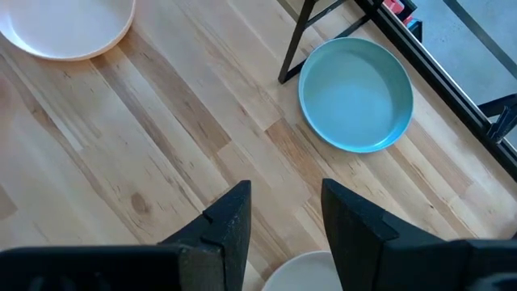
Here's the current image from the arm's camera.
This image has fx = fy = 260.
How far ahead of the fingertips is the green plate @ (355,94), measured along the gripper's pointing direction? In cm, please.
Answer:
around 33 cm
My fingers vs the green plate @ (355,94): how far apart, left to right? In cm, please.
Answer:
right 14 cm
